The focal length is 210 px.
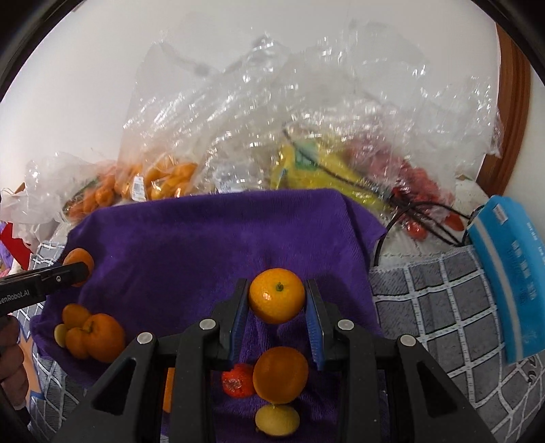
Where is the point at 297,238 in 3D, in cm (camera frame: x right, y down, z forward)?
(1.9, 0.6, 19.1)

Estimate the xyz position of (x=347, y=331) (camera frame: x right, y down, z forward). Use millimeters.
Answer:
(28, 39, 73)

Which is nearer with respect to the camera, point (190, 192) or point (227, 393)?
point (227, 393)

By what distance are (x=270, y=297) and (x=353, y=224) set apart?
10.0 cm

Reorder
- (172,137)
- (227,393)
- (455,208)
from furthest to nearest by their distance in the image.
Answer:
(172,137)
(455,208)
(227,393)

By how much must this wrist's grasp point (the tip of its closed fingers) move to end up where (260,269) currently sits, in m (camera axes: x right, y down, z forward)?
(-0.014, -0.004, 0.047)

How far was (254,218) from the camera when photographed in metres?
0.205

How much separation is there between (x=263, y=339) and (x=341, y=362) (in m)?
0.082

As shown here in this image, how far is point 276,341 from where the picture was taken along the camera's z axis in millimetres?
132

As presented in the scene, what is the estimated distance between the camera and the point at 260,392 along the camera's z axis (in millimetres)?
90

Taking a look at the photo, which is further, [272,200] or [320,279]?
[272,200]

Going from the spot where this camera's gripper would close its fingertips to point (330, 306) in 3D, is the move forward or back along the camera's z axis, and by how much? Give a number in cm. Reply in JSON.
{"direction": "back", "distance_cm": 3.5}

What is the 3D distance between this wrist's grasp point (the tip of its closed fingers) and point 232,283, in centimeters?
5.6

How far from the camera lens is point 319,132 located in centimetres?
19.2

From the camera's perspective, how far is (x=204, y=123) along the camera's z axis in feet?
0.763

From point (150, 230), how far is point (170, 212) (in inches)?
1.50

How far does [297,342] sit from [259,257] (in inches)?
3.27

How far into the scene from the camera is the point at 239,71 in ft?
0.673

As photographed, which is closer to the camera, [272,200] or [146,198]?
[272,200]

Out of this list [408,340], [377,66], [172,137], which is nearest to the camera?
[408,340]

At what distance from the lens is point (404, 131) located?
156mm

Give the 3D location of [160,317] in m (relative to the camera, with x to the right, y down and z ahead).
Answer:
(-0.100, 0.074, 0.151)

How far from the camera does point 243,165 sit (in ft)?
0.700

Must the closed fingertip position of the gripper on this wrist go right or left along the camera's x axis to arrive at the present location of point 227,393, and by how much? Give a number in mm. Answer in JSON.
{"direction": "left", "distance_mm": 32}

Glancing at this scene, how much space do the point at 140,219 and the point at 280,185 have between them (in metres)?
0.173

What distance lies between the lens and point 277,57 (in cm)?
19.9

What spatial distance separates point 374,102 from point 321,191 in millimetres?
101
